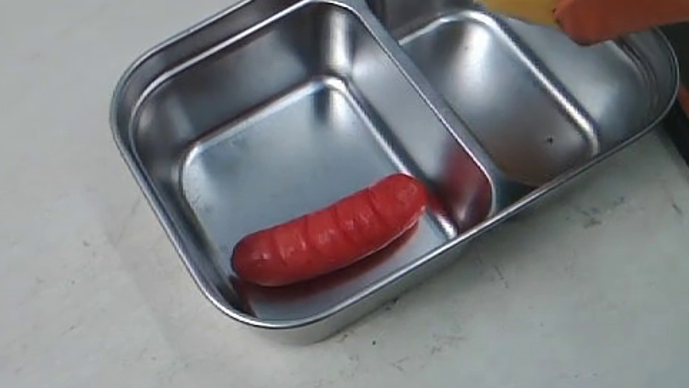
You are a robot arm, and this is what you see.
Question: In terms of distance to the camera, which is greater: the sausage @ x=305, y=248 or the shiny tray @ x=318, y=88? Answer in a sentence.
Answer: Of the sausage @ x=305, y=248 and the shiny tray @ x=318, y=88, the one farther from the camera is the shiny tray.

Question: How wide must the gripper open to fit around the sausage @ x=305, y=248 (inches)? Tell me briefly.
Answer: The sausage @ x=305, y=248 measures 1.1 in across.

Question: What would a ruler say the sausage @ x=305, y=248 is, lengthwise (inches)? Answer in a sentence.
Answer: The estimate for the length of the sausage @ x=305, y=248 is 3.8 in.

